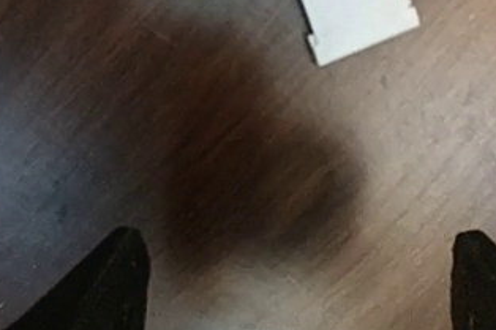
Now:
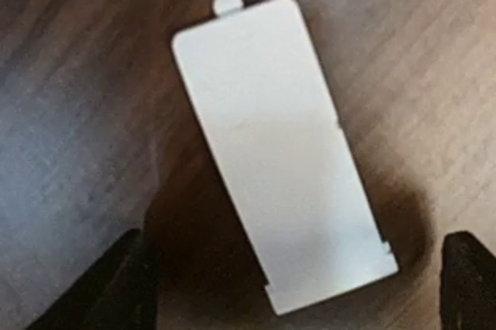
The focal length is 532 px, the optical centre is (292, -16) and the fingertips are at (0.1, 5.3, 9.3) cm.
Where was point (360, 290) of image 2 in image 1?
[388, 44]
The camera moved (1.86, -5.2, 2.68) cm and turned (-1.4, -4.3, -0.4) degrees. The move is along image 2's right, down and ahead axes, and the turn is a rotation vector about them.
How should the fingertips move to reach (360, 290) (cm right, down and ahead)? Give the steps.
Same point in image 1: (388, 44)
Lens distortion: too large to triangulate
Depth ≈ 10.0 cm
Right of the camera ≈ 1.4 cm
Down from the camera ≈ 6.5 cm
Offset = (right, down, depth) - fingertips = (1.4, 6.5, 10.0) - (0.1, 5.3, 9.3) = (1.3, 1.2, 0.7) cm
Between the fingers? maybe
